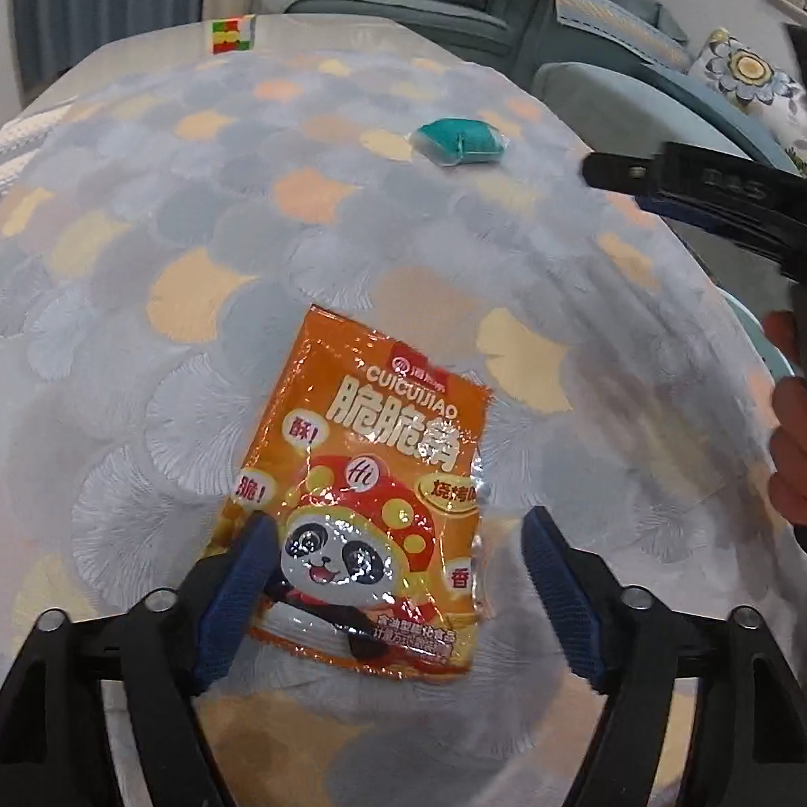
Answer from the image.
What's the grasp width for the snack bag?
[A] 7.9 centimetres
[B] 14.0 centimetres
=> [A]
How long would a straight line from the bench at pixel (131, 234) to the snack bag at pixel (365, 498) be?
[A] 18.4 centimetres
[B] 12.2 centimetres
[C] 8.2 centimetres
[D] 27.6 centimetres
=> [A]
